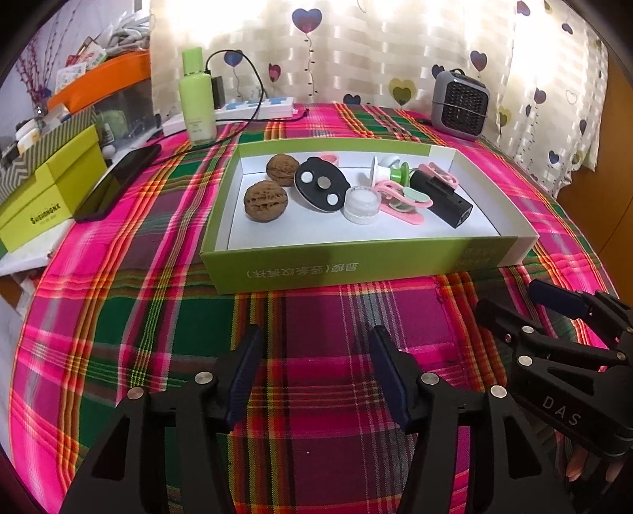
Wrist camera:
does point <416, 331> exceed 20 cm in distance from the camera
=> no
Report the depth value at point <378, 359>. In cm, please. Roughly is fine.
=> 10 cm
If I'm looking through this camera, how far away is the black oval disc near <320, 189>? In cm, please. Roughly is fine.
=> 18 cm
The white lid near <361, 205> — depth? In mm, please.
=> 168 mm
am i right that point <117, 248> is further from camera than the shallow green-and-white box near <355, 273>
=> yes
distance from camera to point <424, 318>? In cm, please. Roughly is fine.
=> 13 cm
